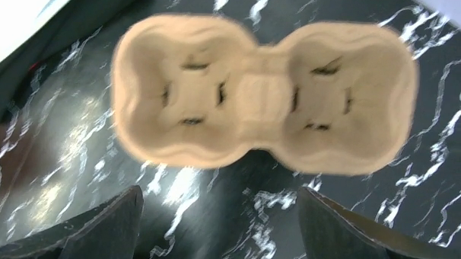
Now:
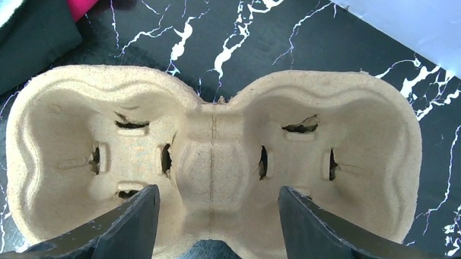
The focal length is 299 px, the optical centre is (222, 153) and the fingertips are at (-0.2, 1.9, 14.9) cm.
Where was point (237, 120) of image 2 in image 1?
[283, 59]
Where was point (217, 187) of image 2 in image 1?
[265, 109]
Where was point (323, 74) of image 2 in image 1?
[348, 23]
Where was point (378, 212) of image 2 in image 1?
[381, 132]
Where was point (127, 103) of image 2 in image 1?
[200, 47]
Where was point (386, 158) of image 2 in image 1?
[389, 91]
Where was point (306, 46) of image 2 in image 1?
out of view
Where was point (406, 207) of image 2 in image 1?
[402, 126]
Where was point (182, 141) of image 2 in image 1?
[238, 77]
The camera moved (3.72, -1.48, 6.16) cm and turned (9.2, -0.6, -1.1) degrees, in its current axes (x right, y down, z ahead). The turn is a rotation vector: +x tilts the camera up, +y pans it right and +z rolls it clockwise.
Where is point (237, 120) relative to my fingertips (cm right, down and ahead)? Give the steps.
Same point in image 1: (283, 59)
Lens distortion: small
With the camera's turn undone = (283, 59) rotated by (-9.2, 0.6, 1.1) degrees = (285, 111)
Disparity in x = 285 − 237 = 48 px
Pixels from centre = 285 − 222 = 63 px
Depth = (focal length × move right − pixels from centre × move ahead) / disparity = (299 × 3.72 − 63 × 6.16) / 48 = (1112.28 − 388.08) / 48 = 724.2 / 48 = 15.1 cm
Right of the camera = (x − centre x) × depth / focal length = (237 − 222) × 15.1 / 299 = 0.8 cm
Down from the camera = (y − centre y) × depth / focal length = (120 − 153) × 15.1 / 299 = -1.7 cm
From the fingertips = (right, down, depth) − fingertips = (0.8, -1.7, 15.1) − (-0.2, 1.9, 14.9) = (1.0, -3.6, 0.2) cm
If I closed now, would that point be between the fingertips? no
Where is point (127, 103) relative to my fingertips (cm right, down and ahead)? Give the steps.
Same point in image 1: (200, 47)
Lens distortion: small
With the camera's turn undone = (200, 47) rotated by (-9.2, 0.6, 1.1) degrees = (206, 98)
Disparity in x = 206 − 127 = 79 px
Pixels from centre = 206 − 222 = -16 px
Depth = (focal length × move right − pixels from centre × move ahead) / disparity = (299 × 3.72 − (-16) × 6.16) / 79 = (1112.28 − (-98.56)) / 79 = 1210.84 / 79 = 15.3 cm
Right of the camera = (x − centre x) × depth / focal length = (127 − 222) × 15.3 / 299 = -4.9 cm
Down from the camera = (y − centre y) × depth / focal length = (103 − 153) × 15.3 / 299 = -2.6 cm
From the fingertips = (right, down, depth) − fingertips = (-4.9, -2.6, 15.3) − (-0.2, 1.9, 14.9) = (-4.7, -4.5, 0.4) cm
If I closed now, would that point be between the fingertips? no
